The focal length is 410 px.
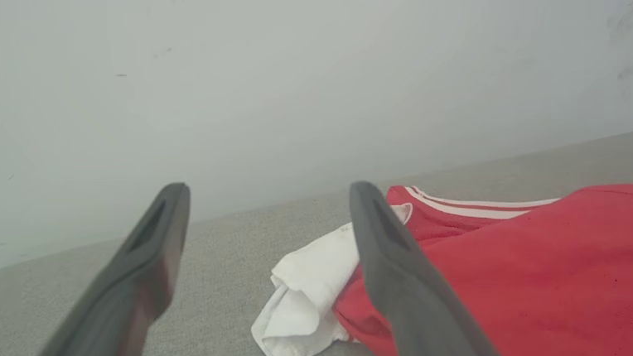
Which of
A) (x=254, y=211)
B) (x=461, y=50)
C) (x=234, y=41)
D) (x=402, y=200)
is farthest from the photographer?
(x=461, y=50)

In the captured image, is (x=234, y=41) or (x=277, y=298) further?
(x=234, y=41)

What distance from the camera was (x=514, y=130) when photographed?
75.3cm

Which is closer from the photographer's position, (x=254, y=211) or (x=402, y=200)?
(x=402, y=200)

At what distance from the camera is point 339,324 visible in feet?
0.94

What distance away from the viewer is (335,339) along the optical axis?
28.5 centimetres

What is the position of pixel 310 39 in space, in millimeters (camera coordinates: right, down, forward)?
(-9, -208, 602)

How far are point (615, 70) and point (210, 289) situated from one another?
80.2 centimetres

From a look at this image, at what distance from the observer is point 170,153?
623 mm

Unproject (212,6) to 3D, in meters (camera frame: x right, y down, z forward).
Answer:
(-0.146, -0.243, 0.553)

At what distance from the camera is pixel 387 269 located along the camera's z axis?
0.262 feet

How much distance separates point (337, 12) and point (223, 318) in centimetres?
46.4

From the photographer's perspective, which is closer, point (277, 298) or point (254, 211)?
point (277, 298)

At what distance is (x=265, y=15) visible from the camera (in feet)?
1.88

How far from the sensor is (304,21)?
59.0cm

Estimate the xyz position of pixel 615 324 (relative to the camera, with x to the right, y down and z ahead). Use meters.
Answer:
(0.168, 0.083, 0.237)

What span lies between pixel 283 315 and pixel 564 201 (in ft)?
0.76

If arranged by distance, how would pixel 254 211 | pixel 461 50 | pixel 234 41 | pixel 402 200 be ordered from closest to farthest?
pixel 402 200 < pixel 254 211 < pixel 234 41 < pixel 461 50

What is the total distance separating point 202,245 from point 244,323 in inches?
5.58

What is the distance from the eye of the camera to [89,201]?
625 millimetres

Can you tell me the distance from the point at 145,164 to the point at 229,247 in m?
0.29

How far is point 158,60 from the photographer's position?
1.851 feet

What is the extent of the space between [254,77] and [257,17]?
0.09 meters
